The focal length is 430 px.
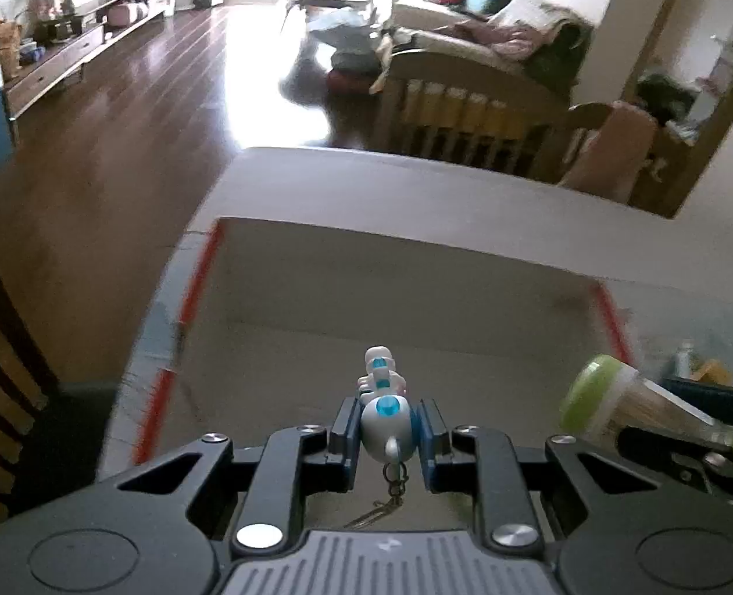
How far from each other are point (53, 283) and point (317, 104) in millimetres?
1701

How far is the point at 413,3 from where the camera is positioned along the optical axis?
2.202m

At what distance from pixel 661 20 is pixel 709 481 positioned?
7.834 ft

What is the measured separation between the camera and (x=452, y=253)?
0.283m

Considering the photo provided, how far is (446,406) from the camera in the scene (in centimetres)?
32.0

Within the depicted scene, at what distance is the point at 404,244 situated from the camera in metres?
0.280

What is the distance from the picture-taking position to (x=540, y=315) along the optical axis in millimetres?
321

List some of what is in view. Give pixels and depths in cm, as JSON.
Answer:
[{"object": "small white-and-blue toy figure keychain", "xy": [384, 411], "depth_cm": 14.1}, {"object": "open cardboard box", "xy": [393, 266], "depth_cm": 29.3}]

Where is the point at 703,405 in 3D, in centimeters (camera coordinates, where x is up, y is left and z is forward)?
(-5.1, -15.9, 15.6)

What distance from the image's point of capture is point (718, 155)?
984 mm

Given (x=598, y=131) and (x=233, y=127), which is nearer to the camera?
(x=598, y=131)

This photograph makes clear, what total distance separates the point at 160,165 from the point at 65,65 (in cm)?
119.5

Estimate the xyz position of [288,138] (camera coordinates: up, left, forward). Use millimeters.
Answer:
(782, 390, 2017)

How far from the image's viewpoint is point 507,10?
77.24 inches

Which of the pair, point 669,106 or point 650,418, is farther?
point 669,106

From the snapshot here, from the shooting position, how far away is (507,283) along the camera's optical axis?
0.299 m

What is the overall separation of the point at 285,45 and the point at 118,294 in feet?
8.247

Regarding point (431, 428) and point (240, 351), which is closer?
point (431, 428)
